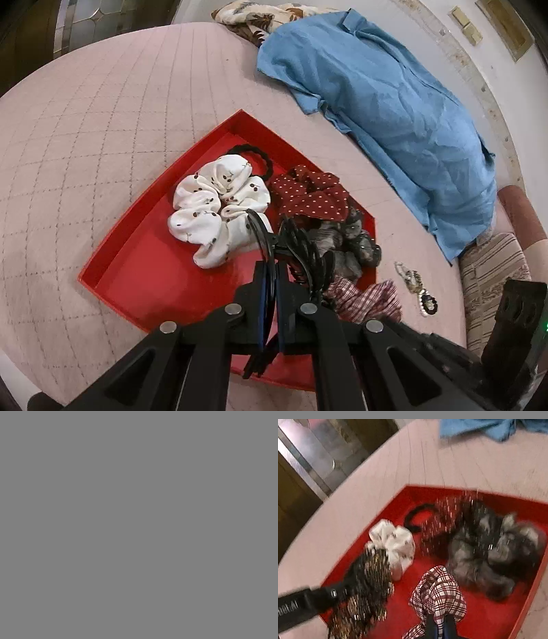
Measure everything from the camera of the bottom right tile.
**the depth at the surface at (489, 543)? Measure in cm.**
17.3

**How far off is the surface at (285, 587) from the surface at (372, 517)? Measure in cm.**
27.4

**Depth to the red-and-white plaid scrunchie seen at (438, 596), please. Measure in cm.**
12.6

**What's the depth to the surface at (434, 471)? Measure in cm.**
41.2

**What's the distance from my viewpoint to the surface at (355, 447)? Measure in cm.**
101.9

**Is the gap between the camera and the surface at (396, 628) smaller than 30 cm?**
Yep

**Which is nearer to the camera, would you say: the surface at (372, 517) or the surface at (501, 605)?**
surface at (501, 605)

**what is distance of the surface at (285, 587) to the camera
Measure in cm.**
41.8

